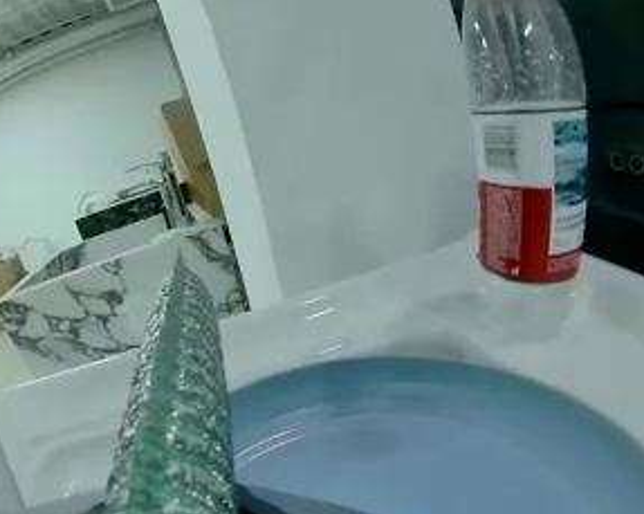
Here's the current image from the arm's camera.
**Camera-to-plate at x=472, y=463 range (mm)? Tell me briefly.**
Around 150 millimeters.

**Can you see whether the spot at x=304, y=37 or the spot at x=79, y=384 is farther from the camera? Tell me briefly.**
Looks like the spot at x=304, y=37.

**closer one? the spot at x=48, y=203 / the spot at x=52, y=409
Tell me briefly.**
The spot at x=52, y=409 is the nearer one.

**In this image, which is closer: the spot at x=440, y=299 or the spot at x=247, y=281? Tell me briefly.**
The spot at x=440, y=299 is the nearer one.

**What depth does the camera see the spot at x=396, y=418 at (mm)? Tell me briefly.**
Looks like 178 millimeters.

